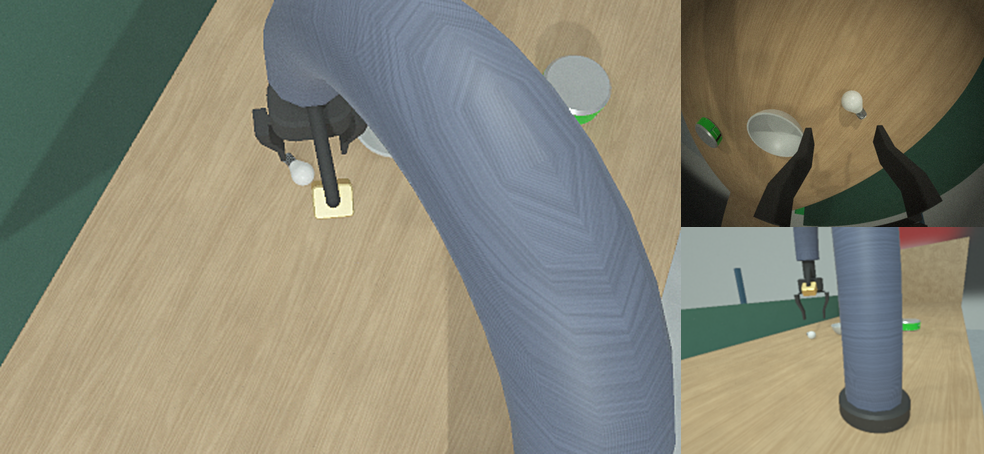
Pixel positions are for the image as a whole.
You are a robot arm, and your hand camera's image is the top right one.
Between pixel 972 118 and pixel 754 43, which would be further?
pixel 972 118

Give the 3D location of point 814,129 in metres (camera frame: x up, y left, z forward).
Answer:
(-0.028, 0.031, 0.210)

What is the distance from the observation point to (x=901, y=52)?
13.1 centimetres

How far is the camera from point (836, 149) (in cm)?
24.4

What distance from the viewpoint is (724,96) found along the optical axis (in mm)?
165

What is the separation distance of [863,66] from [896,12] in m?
0.09

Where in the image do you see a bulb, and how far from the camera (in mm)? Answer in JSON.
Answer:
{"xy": [853, 103], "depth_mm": 147}

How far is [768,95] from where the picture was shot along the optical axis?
16.9cm

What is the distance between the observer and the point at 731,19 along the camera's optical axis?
9.4 cm

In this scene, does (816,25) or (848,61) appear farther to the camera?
(848,61)

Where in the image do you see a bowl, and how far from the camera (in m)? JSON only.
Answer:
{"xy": [775, 132], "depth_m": 0.210}

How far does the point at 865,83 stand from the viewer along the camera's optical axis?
0.16 m

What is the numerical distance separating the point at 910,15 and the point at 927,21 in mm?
30

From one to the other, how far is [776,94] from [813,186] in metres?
0.36

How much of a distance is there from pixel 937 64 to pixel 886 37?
0.329ft

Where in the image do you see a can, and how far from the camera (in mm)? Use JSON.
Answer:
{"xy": [708, 132], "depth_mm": 180}

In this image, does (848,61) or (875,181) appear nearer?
(848,61)

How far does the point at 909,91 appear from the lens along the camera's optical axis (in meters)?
0.17

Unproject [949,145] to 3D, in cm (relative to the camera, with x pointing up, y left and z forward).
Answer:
(-11.7, -42.0, 29.4)

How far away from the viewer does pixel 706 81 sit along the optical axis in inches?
5.59
